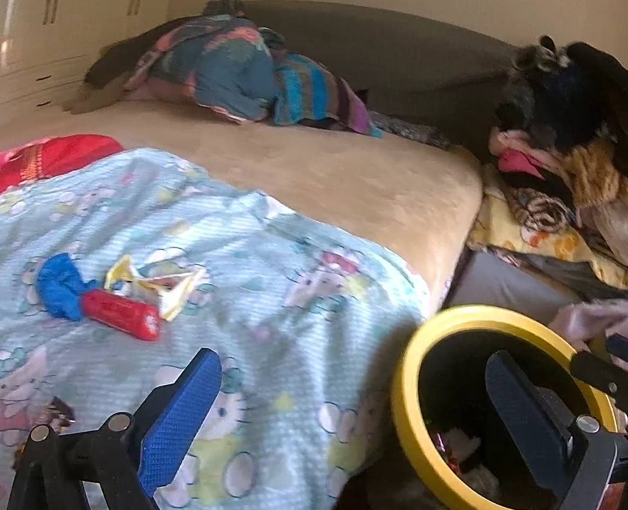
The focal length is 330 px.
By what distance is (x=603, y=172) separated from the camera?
629 millimetres

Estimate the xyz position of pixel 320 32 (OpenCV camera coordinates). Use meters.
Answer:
(-0.002, -1.208, 1.491)

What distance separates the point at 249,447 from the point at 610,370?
24.9cm

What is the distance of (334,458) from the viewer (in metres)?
0.221

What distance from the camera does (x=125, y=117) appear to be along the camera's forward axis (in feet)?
3.369

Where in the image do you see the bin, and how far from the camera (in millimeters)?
(490, 318), 345 millimeters

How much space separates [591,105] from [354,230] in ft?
2.859

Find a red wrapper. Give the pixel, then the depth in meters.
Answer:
(122, 313), 0.261 meters

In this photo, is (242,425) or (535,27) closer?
(242,425)

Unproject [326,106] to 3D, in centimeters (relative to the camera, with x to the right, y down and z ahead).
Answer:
(3.3, -51.9, 106.1)

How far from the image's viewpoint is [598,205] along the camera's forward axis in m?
0.689

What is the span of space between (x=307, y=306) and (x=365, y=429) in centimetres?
13.8

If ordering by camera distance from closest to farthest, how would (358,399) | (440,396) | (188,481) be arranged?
(188,481)
(358,399)
(440,396)

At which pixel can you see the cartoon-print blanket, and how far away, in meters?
(276, 286), 0.362 meters

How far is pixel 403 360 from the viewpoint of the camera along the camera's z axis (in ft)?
0.897

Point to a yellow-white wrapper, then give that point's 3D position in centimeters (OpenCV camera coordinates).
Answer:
(159, 286), at (-15.7, 3.0, 30.5)

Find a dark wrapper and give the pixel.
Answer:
(57, 414)

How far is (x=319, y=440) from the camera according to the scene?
0.728 feet

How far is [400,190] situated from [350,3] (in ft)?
5.112

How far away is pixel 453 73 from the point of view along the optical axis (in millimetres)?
1252

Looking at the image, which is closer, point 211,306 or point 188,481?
point 188,481

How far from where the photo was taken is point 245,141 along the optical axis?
0.880 metres
